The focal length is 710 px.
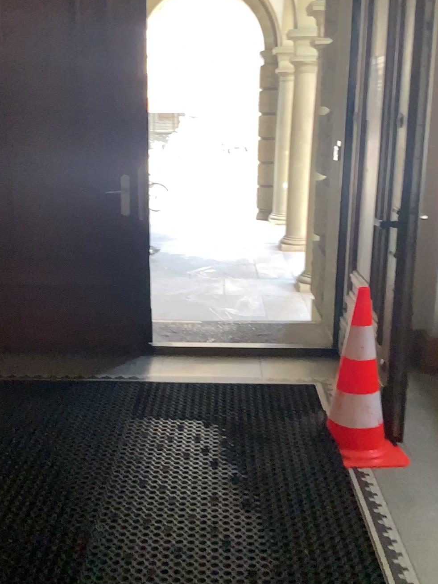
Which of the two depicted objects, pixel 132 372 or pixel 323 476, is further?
pixel 132 372

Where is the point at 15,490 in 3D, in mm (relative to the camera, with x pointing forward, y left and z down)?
(2815, 815, 794)

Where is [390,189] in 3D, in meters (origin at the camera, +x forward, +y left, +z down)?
(3.05, -0.72, -0.43)

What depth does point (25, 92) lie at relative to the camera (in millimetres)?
4124

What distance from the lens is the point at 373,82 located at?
12.0 ft

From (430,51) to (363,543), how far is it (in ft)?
6.19

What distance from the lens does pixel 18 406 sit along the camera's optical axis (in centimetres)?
362

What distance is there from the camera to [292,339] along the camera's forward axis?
4.58 meters

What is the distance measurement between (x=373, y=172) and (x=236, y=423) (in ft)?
4.79

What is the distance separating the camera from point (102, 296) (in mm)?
4387

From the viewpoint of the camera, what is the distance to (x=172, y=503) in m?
2.75

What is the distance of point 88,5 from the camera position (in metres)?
3.99

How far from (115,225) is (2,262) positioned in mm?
760

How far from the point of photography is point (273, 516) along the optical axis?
267 centimetres

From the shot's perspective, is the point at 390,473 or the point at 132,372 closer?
the point at 390,473

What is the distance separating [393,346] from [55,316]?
2.18 m

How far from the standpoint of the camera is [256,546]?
8.14 feet

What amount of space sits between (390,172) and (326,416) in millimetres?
1146

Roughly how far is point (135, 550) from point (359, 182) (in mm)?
2293

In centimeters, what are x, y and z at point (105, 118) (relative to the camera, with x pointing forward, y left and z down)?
(413, 66, -100)

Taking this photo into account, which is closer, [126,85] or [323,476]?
[323,476]
